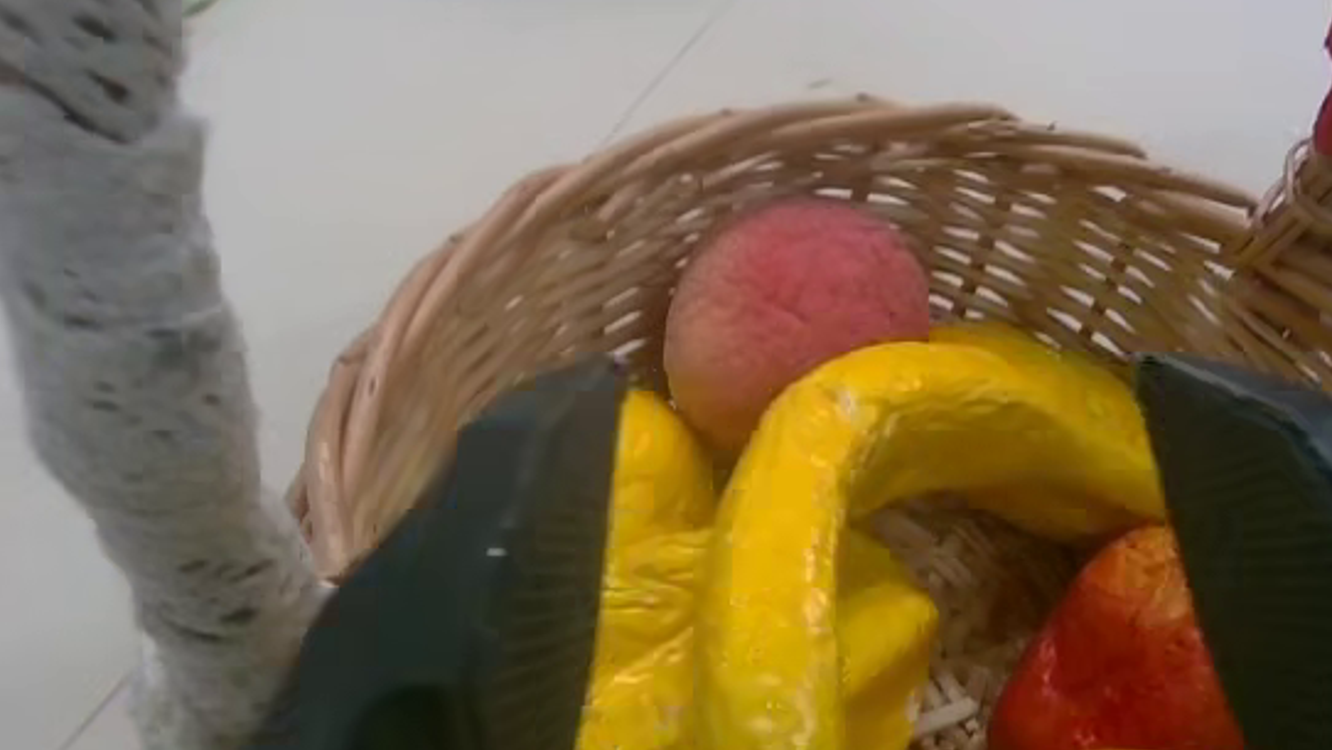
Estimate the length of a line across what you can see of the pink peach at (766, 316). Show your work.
Real size ≈ 6.2 cm
Endpoints: (668, 375), (903, 236)
Apparent size = √((903 − 668)² + (375 − 236)²) = 273 px
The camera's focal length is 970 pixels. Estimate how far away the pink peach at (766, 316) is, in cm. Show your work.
Distance = focal length × real size / apparent size = 970 × 6.2 / 273 = 22.0 cm
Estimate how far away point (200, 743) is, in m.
0.108
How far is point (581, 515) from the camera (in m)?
0.086
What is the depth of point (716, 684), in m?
0.132
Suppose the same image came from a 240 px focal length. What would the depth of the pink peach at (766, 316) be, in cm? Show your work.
Distance = focal length × real size / apparent size = 240 × 6.2 / 273 = 5.5 cm
